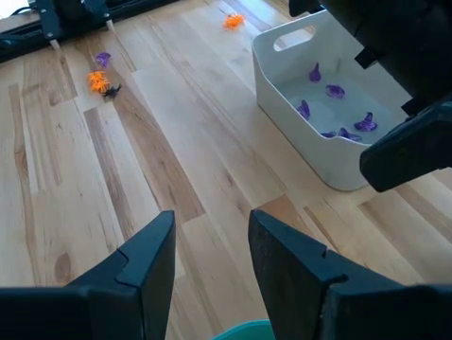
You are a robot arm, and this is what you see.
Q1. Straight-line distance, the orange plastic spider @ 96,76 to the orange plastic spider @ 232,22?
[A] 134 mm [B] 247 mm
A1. B

